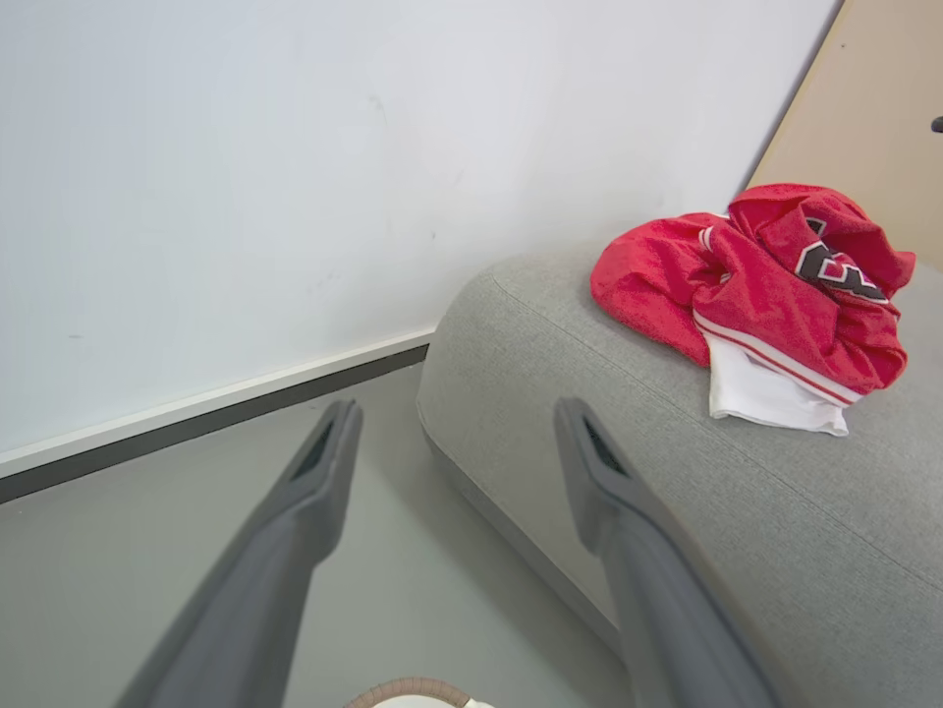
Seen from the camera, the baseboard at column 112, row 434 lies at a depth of 0.563 metres.
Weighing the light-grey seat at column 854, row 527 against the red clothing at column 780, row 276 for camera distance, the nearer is the light-grey seat.
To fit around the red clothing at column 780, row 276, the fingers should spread 0.149 metres.
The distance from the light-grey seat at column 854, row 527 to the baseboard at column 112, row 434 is 0.734 metres.
